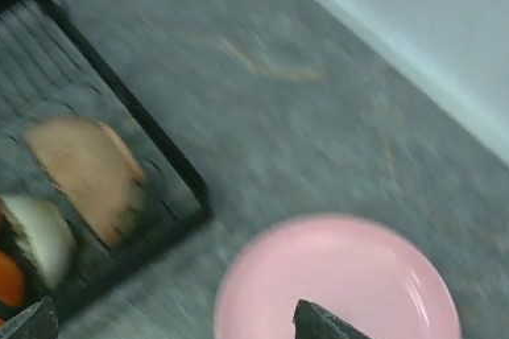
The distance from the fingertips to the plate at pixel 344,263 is 35.4 centimetres.
